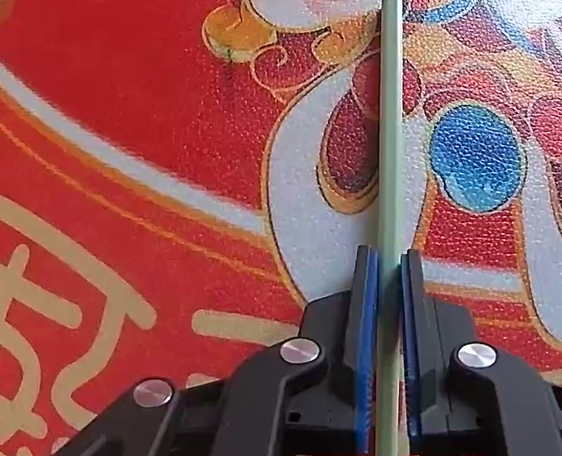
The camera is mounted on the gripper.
Q1. Depth to pixel 363,269, please. Measure in mm.
A1. 113 mm

Q2. Estimate how far pixel 196,201 lies from pixel 29,170 in the physical scene. Measure in mm.
A2. 58 mm

Q3. How far from pixel 418,438 is pixel 497,316? Measure in mm.
A3. 73 mm

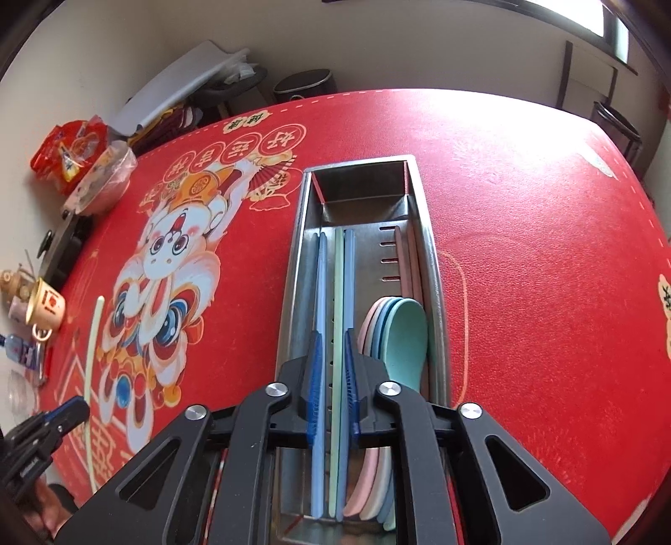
Q4. Depth to pixel 478,260, please. Measure in mm.
A4. 182 mm

Q5. Estimate how far pixel 333,131 lies from pixel 178,250 in the physical scene. Measure in mm.
A5. 248 mm

Q6. How far from pixel 358,142 is pixel 157,301? Measure in mm.
A6. 300 mm

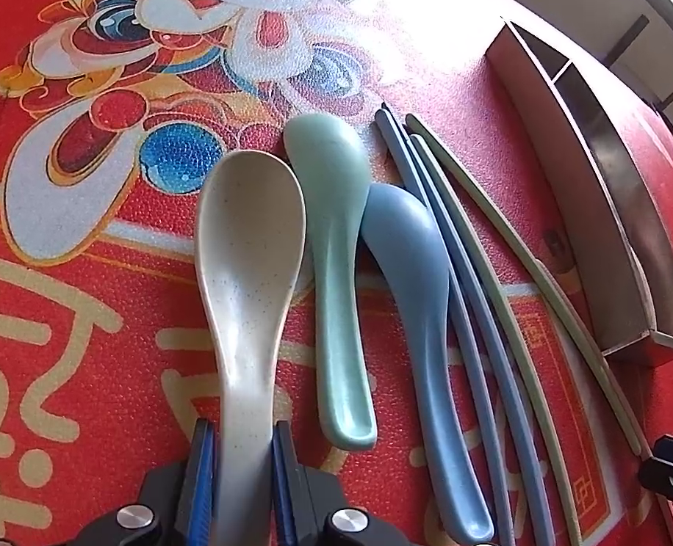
Q7. Depth to pixel 286,116, please. Measure in mm.
A7. 200 mm

Q8. Estimate how far pixel 81,502 lies from pixel 206,485 in the physical scene. Measure in mm.
A8. 46 mm

Q9. How far from pixel 286,116 is pixel 430,103? Measure in mm.
A9. 104 mm

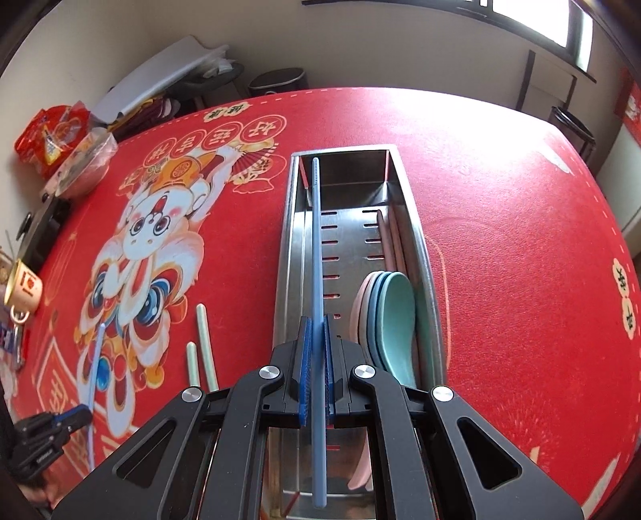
Q10. Depth to pixel 245,273, please. Measure in mm.
A10. 206 mm

Q11. Estimate how far pixel 162,339 lies from pixel 419,337 in the physical scene. Measure in mm.
A11. 211 mm

Q12. How far from pixel 439,197 is pixel 325,207? Measure in mm.
A12. 114 mm

